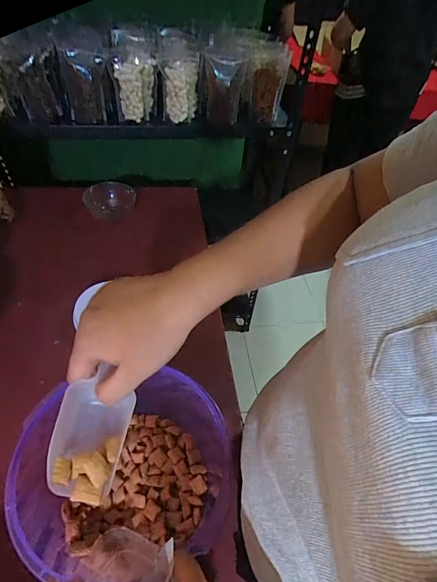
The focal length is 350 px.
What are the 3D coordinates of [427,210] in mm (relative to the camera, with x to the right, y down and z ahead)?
(106, -41, 175)

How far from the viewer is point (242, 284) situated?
11.82 inches

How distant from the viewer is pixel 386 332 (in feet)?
0.53

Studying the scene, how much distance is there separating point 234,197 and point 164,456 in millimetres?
1113

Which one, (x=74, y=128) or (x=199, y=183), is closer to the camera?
(x=74, y=128)

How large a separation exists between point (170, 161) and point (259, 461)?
3.285 ft

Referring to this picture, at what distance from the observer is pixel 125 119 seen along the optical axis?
0.87 meters

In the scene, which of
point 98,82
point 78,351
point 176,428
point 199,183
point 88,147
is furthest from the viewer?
point 199,183

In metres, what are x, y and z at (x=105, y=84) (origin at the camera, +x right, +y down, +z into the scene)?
(-0.273, -0.499, 0.834)

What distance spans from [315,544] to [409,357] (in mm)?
126

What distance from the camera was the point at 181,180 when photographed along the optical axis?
1.25 m

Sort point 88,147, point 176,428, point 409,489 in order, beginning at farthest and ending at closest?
point 88,147 > point 176,428 > point 409,489

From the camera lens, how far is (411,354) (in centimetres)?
14.8

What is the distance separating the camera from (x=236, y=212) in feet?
4.90

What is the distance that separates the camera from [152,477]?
45.5 cm

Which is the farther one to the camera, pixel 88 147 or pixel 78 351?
pixel 88 147

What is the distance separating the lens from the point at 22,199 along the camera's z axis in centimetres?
84.1

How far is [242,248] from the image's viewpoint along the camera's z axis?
1.000 feet

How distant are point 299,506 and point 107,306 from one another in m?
0.19

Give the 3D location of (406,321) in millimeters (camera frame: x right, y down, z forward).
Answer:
(86, 14, 157)

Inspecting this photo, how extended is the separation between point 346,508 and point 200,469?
0.33 metres

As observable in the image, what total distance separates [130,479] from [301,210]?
39.6 cm

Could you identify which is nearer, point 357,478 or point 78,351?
point 357,478
